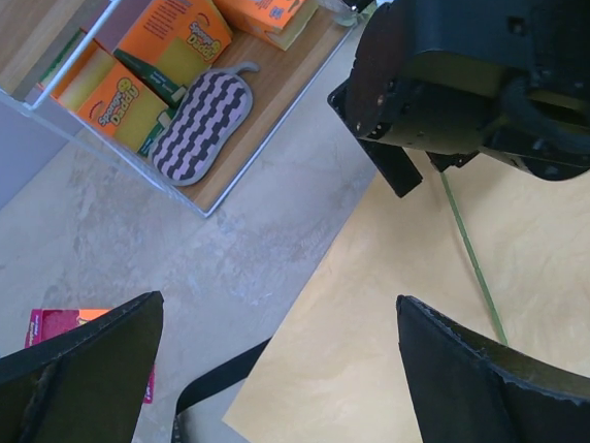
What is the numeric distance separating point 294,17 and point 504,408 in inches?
18.59

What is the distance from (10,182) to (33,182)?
2.7cm

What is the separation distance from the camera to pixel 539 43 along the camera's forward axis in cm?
15.0

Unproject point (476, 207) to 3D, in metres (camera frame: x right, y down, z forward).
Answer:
(0.180, -0.014, 0.396)

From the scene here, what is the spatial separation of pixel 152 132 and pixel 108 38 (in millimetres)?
123

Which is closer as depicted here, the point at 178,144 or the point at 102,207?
the point at 178,144

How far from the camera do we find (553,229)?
1.215 feet

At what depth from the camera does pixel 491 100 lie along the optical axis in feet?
0.543

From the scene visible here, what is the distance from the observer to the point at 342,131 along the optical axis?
1.525ft

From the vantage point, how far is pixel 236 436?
0.406 meters

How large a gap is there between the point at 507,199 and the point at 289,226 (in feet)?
0.740

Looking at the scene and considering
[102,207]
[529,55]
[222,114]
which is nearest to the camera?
[529,55]

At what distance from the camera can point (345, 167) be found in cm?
45.2

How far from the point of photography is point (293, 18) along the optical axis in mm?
457

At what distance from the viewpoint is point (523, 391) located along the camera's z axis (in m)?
0.065

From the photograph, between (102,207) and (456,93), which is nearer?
(456,93)

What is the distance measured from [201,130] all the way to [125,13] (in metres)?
0.174

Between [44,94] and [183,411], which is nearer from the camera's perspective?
[44,94]

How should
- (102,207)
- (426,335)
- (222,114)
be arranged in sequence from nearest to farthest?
(426,335), (222,114), (102,207)

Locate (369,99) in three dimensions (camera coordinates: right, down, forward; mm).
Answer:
(33, -53, 176)

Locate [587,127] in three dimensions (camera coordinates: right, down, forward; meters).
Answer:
(0.116, -0.037, 0.157)

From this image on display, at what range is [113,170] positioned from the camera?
548 mm

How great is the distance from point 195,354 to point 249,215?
168mm
